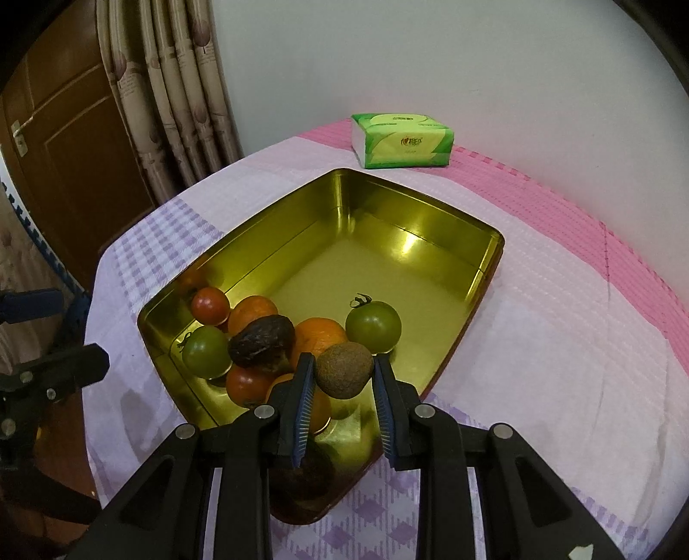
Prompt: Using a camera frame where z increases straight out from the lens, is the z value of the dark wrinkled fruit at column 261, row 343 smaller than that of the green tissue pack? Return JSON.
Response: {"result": "yes"}

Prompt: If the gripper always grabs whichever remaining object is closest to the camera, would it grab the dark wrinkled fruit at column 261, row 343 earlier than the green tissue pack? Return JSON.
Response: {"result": "yes"}

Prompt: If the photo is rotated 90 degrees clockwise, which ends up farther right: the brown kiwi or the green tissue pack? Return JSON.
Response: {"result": "the green tissue pack"}

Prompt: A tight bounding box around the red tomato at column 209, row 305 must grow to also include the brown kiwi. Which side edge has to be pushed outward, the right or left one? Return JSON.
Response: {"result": "right"}

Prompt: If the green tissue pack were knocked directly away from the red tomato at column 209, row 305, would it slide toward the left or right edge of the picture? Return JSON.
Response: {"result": "right"}

